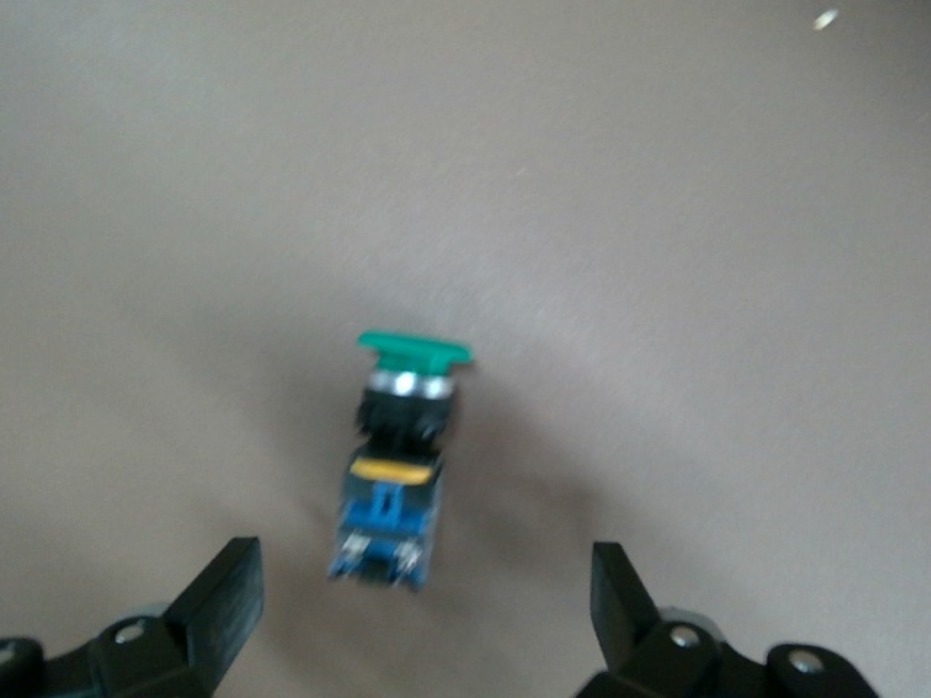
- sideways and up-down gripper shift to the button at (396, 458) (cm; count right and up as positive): [-1.2, 2.5]
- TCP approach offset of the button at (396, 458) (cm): 1.3
